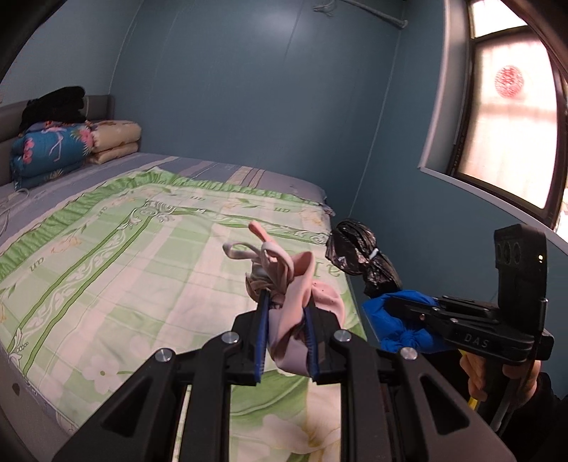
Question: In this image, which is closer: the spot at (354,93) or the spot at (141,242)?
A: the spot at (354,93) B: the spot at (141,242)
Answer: B: the spot at (141,242)

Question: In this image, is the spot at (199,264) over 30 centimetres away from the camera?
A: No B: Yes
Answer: B: Yes

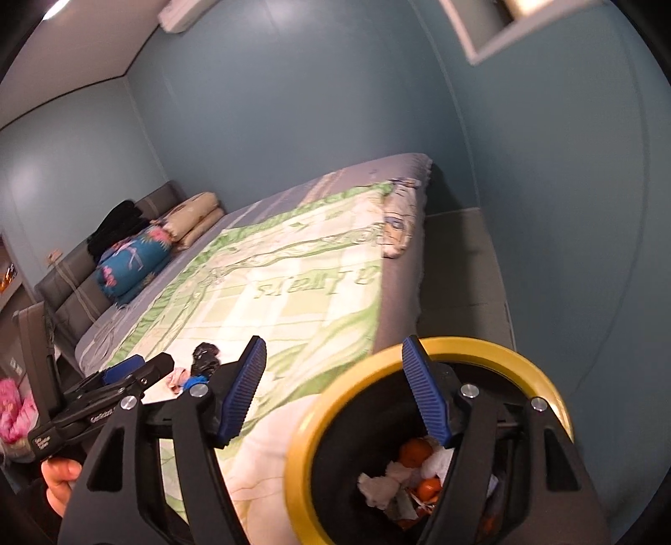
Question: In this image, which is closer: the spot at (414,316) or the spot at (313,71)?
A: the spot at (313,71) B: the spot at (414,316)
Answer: B: the spot at (414,316)

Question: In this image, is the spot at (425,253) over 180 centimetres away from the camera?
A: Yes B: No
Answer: B: No

